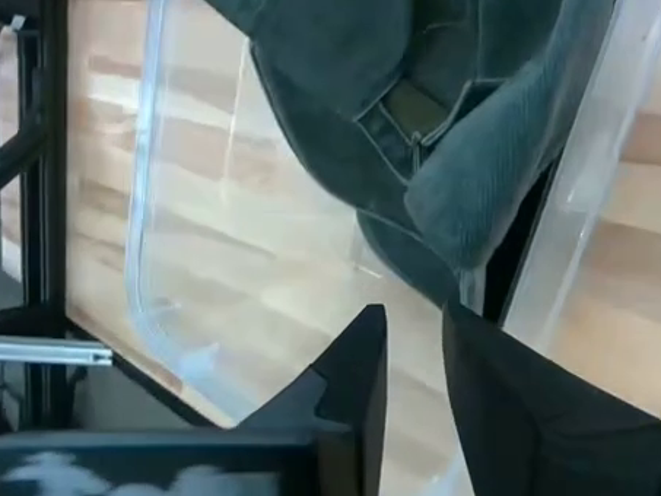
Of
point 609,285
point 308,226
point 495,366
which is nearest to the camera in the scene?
point 495,366

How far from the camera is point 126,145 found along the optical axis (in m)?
0.497

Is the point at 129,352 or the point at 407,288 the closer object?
the point at 407,288

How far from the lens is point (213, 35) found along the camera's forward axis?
1.300ft

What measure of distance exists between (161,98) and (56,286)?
306 mm

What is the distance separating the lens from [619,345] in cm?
23.1

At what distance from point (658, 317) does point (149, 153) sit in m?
0.438

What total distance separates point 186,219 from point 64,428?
43.1cm

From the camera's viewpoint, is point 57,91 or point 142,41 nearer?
point 142,41

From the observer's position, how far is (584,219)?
0.773 feet

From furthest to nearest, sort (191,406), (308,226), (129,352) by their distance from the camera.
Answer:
(129,352) → (191,406) → (308,226)

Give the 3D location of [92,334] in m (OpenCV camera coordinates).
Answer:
(-0.280, 0.103, 0.592)

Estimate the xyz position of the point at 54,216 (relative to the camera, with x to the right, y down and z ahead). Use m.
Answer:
(-0.322, -0.037, 0.591)

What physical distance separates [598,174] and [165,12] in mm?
386

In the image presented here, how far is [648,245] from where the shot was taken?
21.8cm

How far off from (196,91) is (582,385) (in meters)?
0.413

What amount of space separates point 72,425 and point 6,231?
0.277 m

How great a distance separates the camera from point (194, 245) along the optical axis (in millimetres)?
446

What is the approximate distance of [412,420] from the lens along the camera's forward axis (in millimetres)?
318

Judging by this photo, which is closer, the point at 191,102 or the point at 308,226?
the point at 308,226

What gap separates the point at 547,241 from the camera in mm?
249

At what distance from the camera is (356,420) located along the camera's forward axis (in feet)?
0.197

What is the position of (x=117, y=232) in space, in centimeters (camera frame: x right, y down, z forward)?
(-22.4, -1.6, 52.7)
